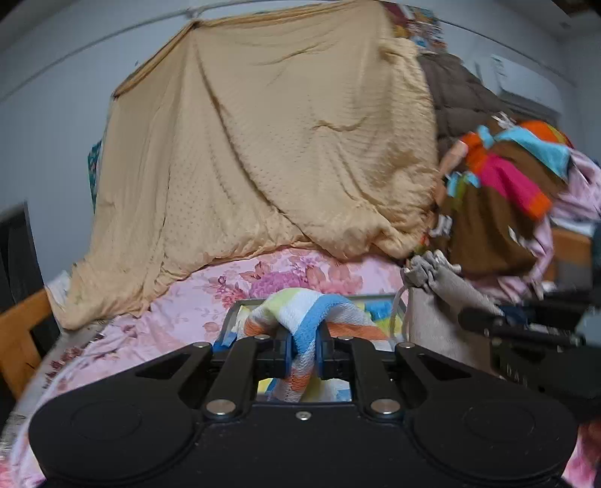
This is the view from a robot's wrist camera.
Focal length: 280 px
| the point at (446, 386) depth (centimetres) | 6 |
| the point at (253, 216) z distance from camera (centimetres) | 74 |
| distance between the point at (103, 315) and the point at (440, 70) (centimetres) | 114 |
